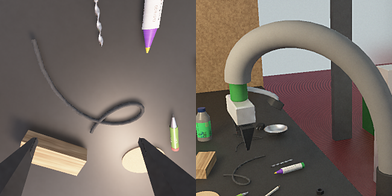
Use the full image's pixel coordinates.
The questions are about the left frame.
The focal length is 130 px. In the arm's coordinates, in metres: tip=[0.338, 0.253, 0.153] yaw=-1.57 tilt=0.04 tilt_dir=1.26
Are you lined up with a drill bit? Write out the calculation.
Drill bit: at (96, 6)
Going straight down, the gripper lands at: (89, 98)
Offset right in the image: about 0.007 m
Offset up in the image: about 0.120 m
Image right, in the arm's axes = (cos(yaw), sin(yaw)) = (cos(-1.57), sin(-1.57)) = (0.001, -1.000)
Image up, in the arm's axes = (-sin(yaw), cos(yaw)) = (1.000, 0.001)
Move = offset right * image right + offset up * image up = 0.007 * (0.001, -1.000) + 0.120 * (1.000, 0.001) = (0.120, -0.007) m
Target = tip + move = (0.338, 0.253) + (0.120, -0.007) = (0.458, 0.246) m
Length of the move = sqrt(0.120^2 + (-0.007)^2) = 0.120 m
Lined up (within 0.02 m)? 0.120 >= 0.02, so no
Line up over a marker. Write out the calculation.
Marker: at (153, 5)
Going straight down, the gripper lands at: (89, 98)
Offset right in the image: about 0.065 m
Offset up in the image: about 0.119 m
Image right, in the arm's axes = (cos(yaw), sin(yaw)) = (cos(-1.57), sin(-1.57)) = (0.001, -1.000)
Image up, in the arm's axes = (-sin(yaw), cos(yaw)) = (1.000, 0.001)
Move = offset right * image right + offset up * image up = 0.065 * (0.001, -1.000) + 0.119 * (1.000, 0.001) = (0.119, -0.065) m
Target = tip + move = (0.338, 0.253) + (0.119, -0.065) = (0.457, 0.188) m
Length of the move = sqrt(0.119^2 + (-0.065)^2) = 0.136 m
Already lined up (within 0.02 m)? 0.136 >= 0.02, so no
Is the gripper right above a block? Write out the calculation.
Block: at (56, 154)
Going straight down, the gripper lands at: (89, 98)
Offset right in the image: about -0.063 m
Offset up in the image: about -0.105 m
Image right, in the arm's axes = (cos(yaw), sin(yaw)) = (cos(-1.57), sin(-1.57)) = (0.001, -1.000)
Image up, in the arm's axes = (-sin(yaw), cos(yaw)) = (1.000, 0.001)
Move = offset right * image right + offset up * image up = -0.063 * (0.001, -1.000) + (-0.105) * (1.000, 0.001) = (-0.105, 0.063) m
Target = tip + move = (0.338, 0.253) + (-0.105, 0.063) = (0.233, 0.316) m
Length of the move = sqrt((-0.105)^2 + 0.063^2) = 0.122 m
Lined up (within 0.02 m)? 0.122 >= 0.02, so no
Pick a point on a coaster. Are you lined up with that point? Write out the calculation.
Coaster: at (135, 160)
Going straight down, the gripper lands at: (89, 98)
Offset right in the image: about 0.105 m
Offset up in the image: about -0.154 m
Image right, in the arm's axes = (cos(yaw), sin(yaw)) = (cos(-1.57), sin(-1.57)) = (0.001, -1.000)
Image up, in the arm's axes = (-sin(yaw), cos(yaw)) = (1.000, 0.001)
Move = offset right * image right + offset up * image up = 0.105 * (0.001, -1.000) + (-0.154) * (1.000, 0.001) = (-0.154, -0.105) m
Target = tip + move = (0.338, 0.253) + (-0.154, -0.105) = (0.184, 0.148) m
Length of the move = sqrt((-0.154)^2 + (-0.105)^2) = 0.186 m
Lined up (within 0.02 m)? 0.186 >= 0.02, so no
